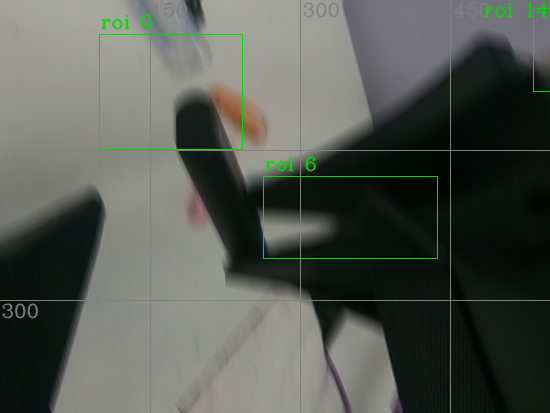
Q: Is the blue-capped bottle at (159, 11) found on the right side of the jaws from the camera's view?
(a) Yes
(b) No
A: (b)
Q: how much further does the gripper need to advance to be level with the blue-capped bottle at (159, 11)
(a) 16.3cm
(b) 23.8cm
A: (b)
